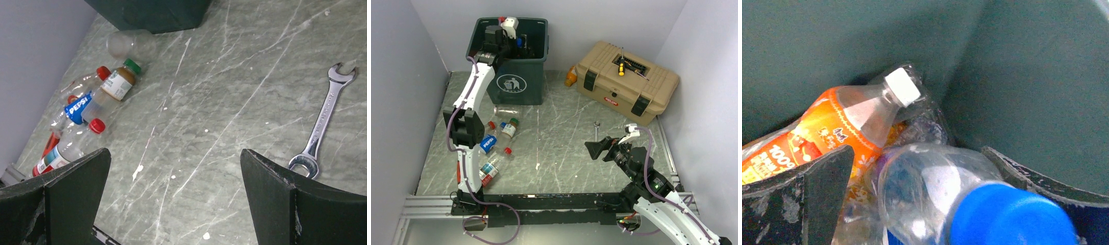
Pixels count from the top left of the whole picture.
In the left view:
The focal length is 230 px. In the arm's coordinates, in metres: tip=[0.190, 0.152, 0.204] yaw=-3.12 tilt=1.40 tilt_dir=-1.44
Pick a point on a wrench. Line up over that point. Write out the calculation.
Wrench: at (322, 122)
Going straight down, the gripper lands at: (259, 200)
Gap right in the picture ≈ 0.096 m
Gap up in the picture ≈ 0.088 m
Picture right, in the arm's axes = (cos(yaw), sin(yaw)) = (cos(-3.12), sin(-3.12)) = (-1.000, -0.022)
Picture up, in the arm's axes = (-sin(yaw), cos(yaw)) = (0.022, -1.000)
Move = gap right · picture right + gap up · picture up = 0.096 · (-1.000, -0.022) + 0.088 · (0.022, -1.000) = (-0.094, -0.090) m
Goal = tip + move = (0.190, 0.152) + (-0.094, -0.090) = (0.096, 0.062) m
Distance to move = √((-0.094)² + (-0.090)²) = 0.130 m
Lined up before the move (within 0.02 m)? 0.130 ≥ 0.02, so no
